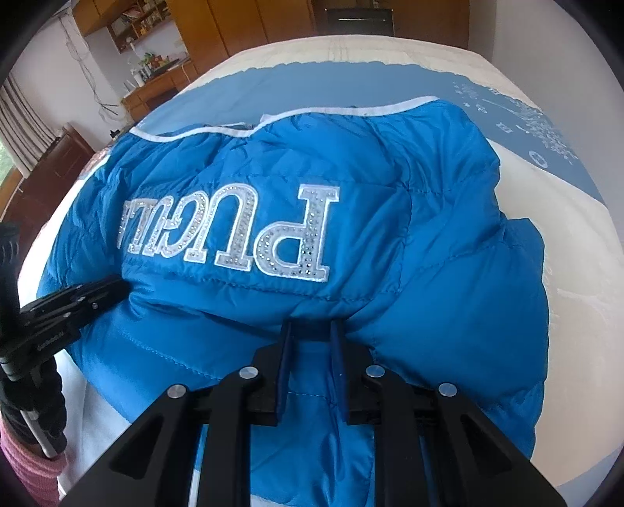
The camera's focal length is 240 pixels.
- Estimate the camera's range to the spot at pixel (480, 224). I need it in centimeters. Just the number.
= 9.5
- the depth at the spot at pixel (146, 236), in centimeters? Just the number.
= 14.0
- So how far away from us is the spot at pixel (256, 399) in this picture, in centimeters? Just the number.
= 6.5
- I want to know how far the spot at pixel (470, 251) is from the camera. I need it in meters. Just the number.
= 0.096
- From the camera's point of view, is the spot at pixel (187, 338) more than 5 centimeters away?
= yes
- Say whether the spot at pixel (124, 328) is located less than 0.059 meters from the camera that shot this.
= no
